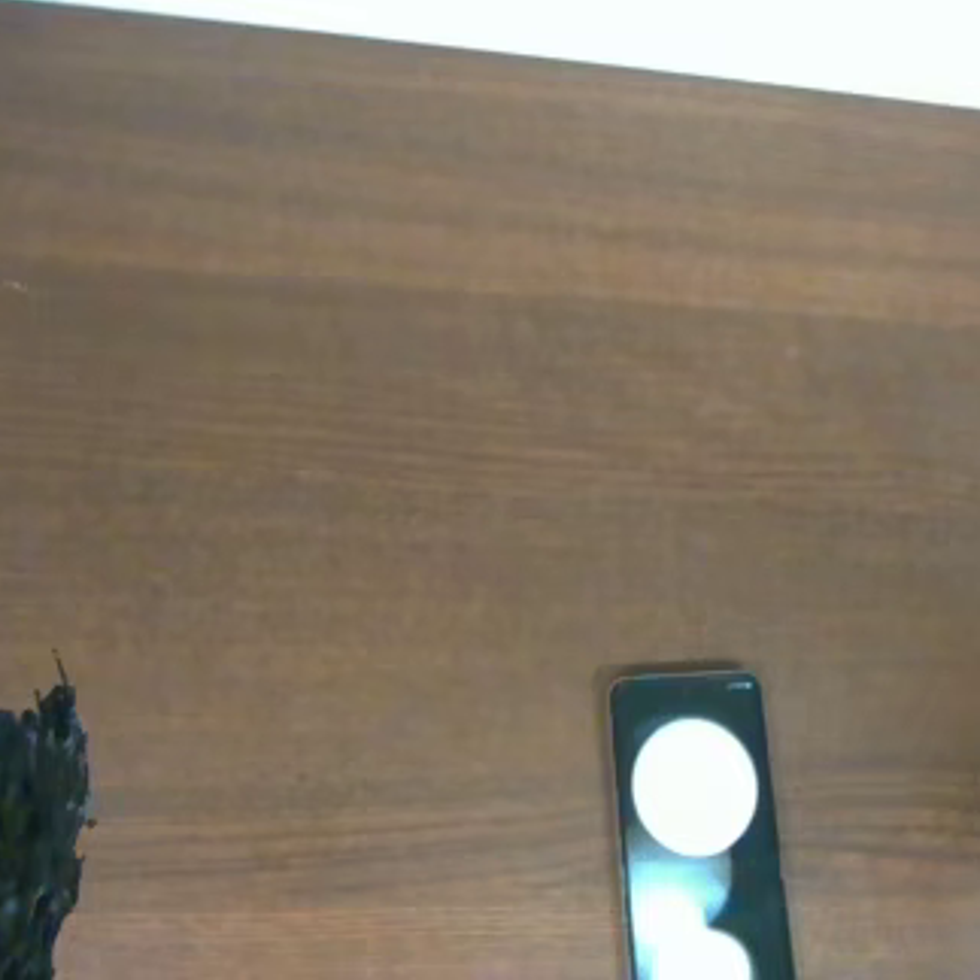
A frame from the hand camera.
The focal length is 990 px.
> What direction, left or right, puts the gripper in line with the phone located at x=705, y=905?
right
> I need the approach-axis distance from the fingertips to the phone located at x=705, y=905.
0.21 meters
